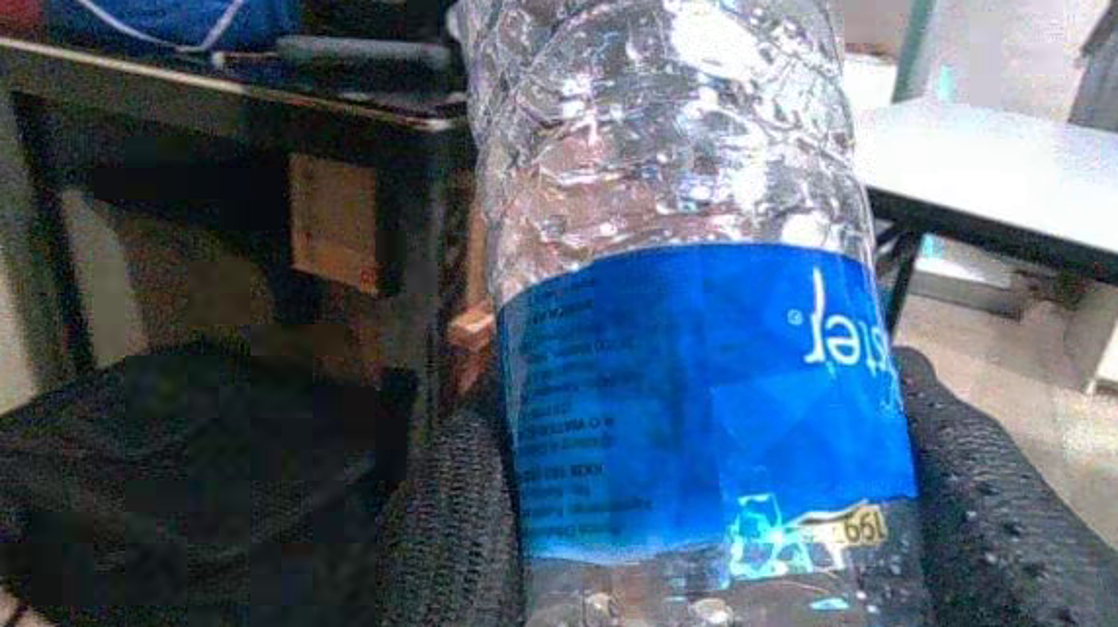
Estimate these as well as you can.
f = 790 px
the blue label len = 4 cm
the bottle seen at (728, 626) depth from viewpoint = 7 cm
